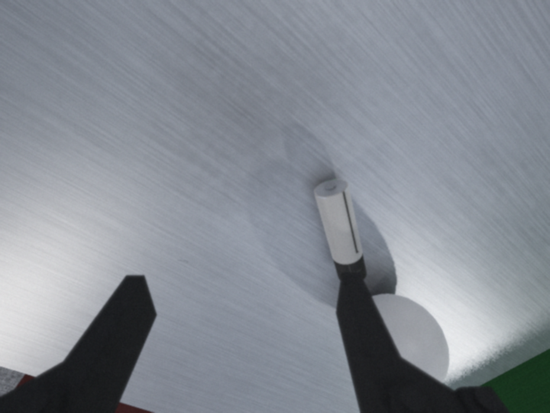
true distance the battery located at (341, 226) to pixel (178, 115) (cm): 10
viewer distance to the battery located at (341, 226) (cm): 15
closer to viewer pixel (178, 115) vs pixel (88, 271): pixel (178, 115)
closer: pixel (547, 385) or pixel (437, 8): pixel (437, 8)
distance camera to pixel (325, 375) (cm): 25
